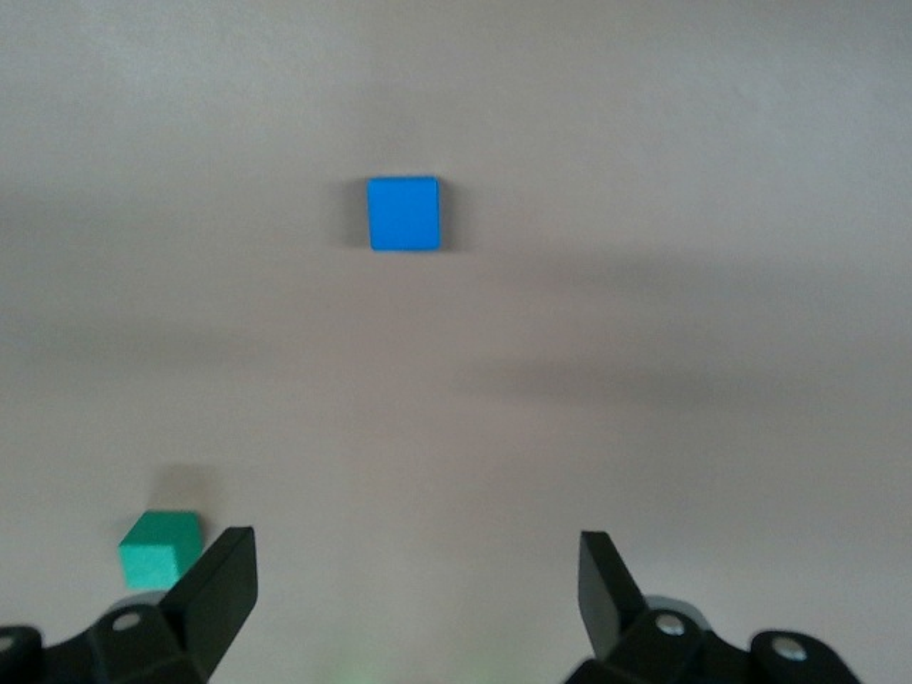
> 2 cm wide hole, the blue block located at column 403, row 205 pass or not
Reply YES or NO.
NO
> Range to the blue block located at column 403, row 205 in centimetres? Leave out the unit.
38.6
